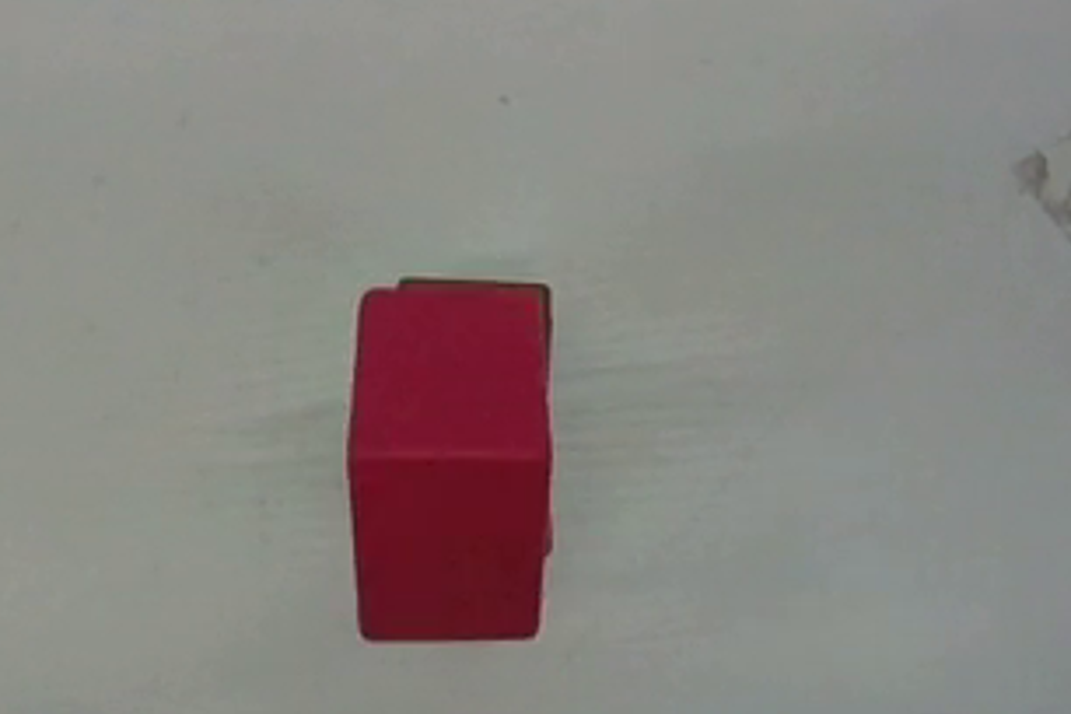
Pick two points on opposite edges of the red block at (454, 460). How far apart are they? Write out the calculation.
Actual span: about 2.9 cm
Endpoints: (348, 460), (551, 460)
Span in the image = 551 - 348 = 203 px
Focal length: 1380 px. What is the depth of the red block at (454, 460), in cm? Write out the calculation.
Depth = focal length * actual span / span in the image = 1380 * 2.9 / 203 = 19.7 cm
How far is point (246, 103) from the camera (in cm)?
38.5
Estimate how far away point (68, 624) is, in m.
0.38
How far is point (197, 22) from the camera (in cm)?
38.3
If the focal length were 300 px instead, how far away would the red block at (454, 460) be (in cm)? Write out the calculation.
Depth = focal length * actual span / span in the image = 300 * 2.9 / 203 = 4.3 cm
